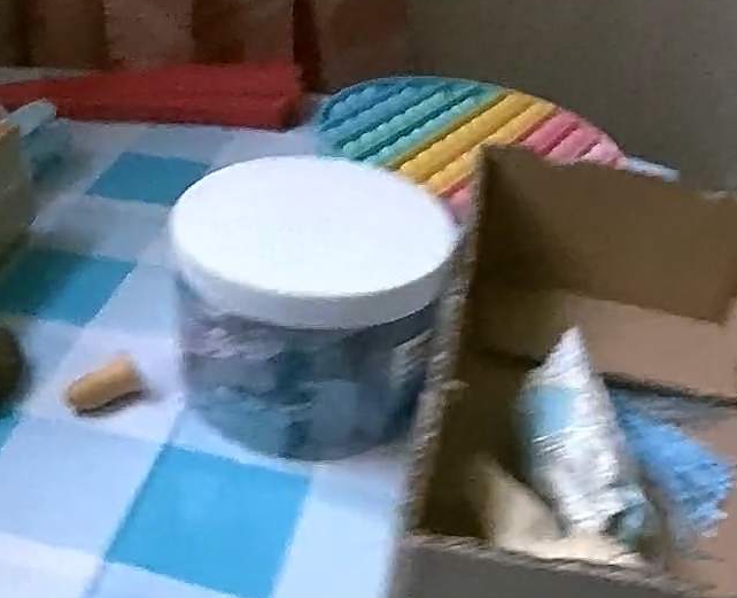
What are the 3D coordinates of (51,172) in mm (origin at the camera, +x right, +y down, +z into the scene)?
(-173, -74, 451)

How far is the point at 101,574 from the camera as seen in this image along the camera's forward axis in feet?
0.774

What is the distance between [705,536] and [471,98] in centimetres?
36.5

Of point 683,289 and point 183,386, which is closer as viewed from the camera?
point 183,386

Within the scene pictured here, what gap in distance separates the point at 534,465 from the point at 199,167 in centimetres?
27.6

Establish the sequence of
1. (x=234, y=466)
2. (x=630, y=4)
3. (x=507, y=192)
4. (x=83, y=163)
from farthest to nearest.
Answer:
(x=630, y=4) > (x=83, y=163) > (x=507, y=192) > (x=234, y=466)

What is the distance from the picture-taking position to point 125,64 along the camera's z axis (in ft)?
2.109

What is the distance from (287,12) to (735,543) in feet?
1.998

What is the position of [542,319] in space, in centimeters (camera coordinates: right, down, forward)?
(7.5, 0.7, 36.4)

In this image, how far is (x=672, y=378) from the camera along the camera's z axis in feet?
1.124

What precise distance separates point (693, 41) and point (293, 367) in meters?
1.041

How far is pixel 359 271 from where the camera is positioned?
0.265 meters

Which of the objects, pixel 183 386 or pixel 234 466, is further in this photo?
pixel 183 386

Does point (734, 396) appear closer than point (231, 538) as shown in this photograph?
No

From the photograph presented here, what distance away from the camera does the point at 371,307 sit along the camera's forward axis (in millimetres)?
258

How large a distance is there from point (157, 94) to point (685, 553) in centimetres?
40.0

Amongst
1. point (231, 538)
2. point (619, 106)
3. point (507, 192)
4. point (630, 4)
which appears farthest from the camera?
point (619, 106)

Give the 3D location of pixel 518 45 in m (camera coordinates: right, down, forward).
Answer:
(0.217, -0.359, 1.160)

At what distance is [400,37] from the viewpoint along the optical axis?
1136mm

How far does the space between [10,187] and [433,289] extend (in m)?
0.209

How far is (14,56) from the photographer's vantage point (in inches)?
28.23

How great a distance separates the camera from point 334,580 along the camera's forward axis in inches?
9.69

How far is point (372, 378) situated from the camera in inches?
10.86
